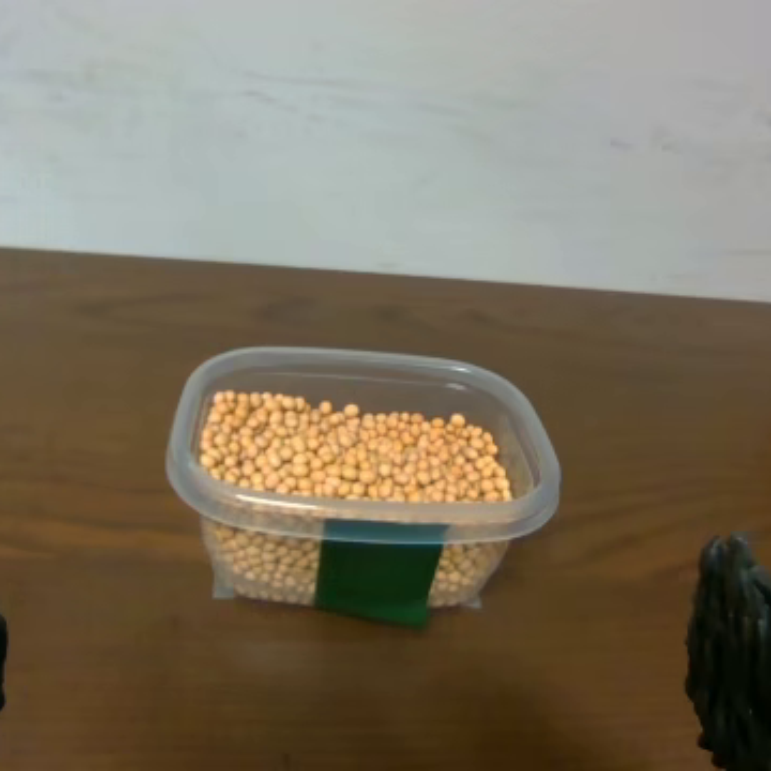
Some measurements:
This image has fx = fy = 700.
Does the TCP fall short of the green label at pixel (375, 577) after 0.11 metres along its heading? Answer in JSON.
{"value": true}
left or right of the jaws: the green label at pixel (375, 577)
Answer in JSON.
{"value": "right"}
